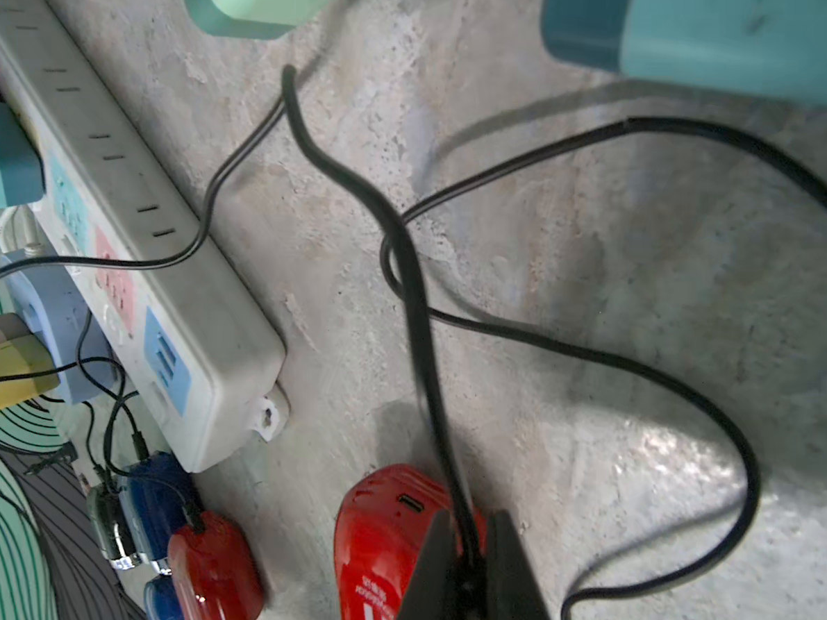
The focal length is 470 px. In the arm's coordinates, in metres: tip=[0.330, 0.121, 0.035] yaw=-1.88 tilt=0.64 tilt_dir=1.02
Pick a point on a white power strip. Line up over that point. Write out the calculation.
White power strip: at (194, 340)
Spot straight below the gripper: (544, 444)
Gap right in the picture ≈ -0.124 m
Gap up in the picture ≈ 0.002 m
Picture right, in the arm's axes = (cos(yaw), sin(yaw)) = (cos(-1.88), sin(-1.88)) = (-0.304, -0.953)
Picture up, in the arm's axes = (-sin(yaw), cos(yaw)) = (0.953, -0.304)
Move = gap right · picture right + gap up · picture up = -0.124 · (-0.304, -0.953) + 0.002 · (0.953, -0.304) = (0.040, 0.118) m
Goal = tip + move = (0.330, 0.121) + (0.040, 0.118) = (0.370, 0.239) m
Distance to move = √(0.040² + 0.118²) = 0.125 m
Lined up to begin with (within 0.02 m)? 0.125 ≥ 0.02, so no
